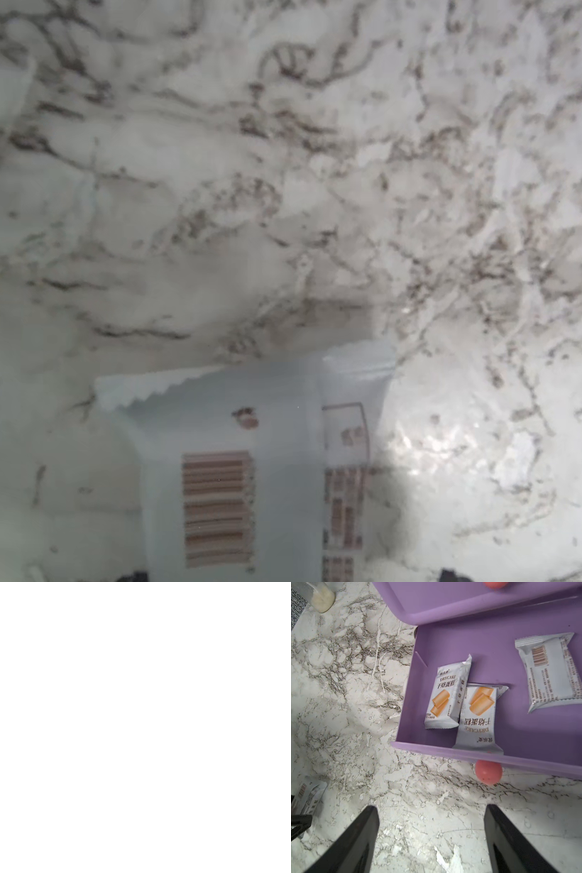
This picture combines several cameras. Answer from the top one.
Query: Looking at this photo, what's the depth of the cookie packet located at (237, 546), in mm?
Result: approx. 77 millimetres
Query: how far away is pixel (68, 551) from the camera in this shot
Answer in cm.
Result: approx. 9 centimetres
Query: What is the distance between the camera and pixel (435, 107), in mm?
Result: approx. 90 millimetres
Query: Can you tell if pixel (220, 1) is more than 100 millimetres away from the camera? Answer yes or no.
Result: no
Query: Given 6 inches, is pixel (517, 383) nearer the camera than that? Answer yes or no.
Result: yes
